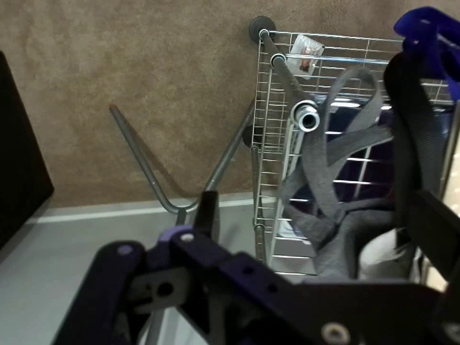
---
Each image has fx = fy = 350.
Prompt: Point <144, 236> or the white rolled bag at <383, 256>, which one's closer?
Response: the white rolled bag at <383, 256>

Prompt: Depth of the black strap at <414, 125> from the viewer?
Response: 13.7 inches

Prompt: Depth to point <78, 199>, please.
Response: 62.9 inches

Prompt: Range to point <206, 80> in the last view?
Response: 52.8 inches

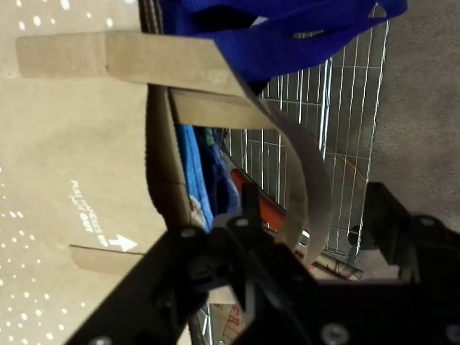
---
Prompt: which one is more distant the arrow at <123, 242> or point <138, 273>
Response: the arrow at <123, 242>

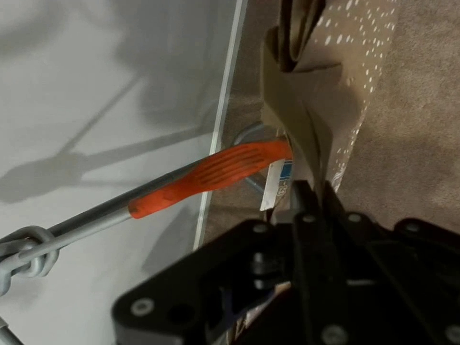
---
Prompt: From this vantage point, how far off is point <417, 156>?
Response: 47.3 inches

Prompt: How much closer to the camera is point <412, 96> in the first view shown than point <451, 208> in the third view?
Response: 33.1 inches

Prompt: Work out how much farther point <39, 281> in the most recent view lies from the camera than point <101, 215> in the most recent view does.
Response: 5.6 inches

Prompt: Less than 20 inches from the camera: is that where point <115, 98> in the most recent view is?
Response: no

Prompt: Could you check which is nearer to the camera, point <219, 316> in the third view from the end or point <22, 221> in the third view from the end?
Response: point <219, 316> in the third view from the end

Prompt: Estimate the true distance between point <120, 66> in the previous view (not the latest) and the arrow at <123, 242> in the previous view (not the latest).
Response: 3.7 inches

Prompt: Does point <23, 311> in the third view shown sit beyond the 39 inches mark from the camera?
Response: no

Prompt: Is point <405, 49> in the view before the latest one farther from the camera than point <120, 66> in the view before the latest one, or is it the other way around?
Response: point <405, 49> in the view before the latest one

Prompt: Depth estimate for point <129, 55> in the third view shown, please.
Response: 28.2 inches

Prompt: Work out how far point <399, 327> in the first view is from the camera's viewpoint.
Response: 3.1 inches

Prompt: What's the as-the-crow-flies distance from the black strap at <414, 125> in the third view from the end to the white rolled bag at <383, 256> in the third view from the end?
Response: 5.9 inches

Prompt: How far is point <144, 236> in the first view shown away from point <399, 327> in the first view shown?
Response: 54.1 inches

